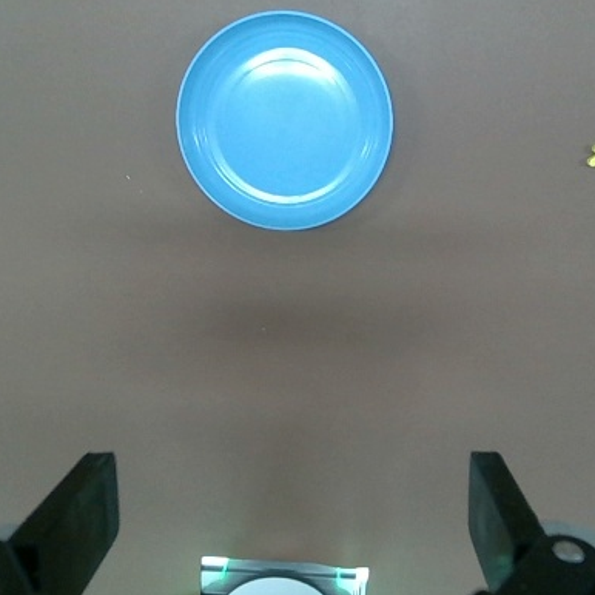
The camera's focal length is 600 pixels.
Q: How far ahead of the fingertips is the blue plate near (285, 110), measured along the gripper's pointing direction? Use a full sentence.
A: The forward offset of the blue plate near (285, 110) from the gripper's fingertips along the gripper's axis is 40.8 centimetres.
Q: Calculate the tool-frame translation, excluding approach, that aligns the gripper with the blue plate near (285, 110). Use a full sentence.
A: Move the gripper 3.4 centimetres to the left and 14.8 centimetres up.
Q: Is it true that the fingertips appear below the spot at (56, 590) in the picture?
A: No.
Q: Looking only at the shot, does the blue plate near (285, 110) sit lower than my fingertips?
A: No.
